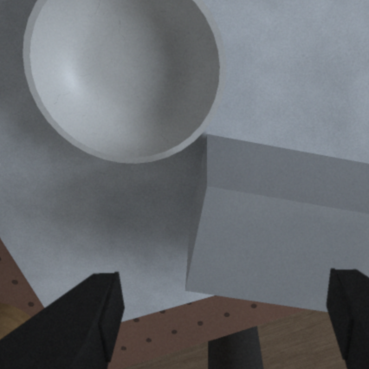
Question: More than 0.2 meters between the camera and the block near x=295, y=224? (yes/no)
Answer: No

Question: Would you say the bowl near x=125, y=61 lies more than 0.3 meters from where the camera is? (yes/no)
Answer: No

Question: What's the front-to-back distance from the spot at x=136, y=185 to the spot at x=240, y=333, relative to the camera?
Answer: 0.461 meters

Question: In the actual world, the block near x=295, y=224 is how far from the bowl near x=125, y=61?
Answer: 0.111 meters

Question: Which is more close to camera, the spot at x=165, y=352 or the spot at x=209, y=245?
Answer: The spot at x=209, y=245

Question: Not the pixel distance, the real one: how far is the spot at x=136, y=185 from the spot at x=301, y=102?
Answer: 0.100 meters

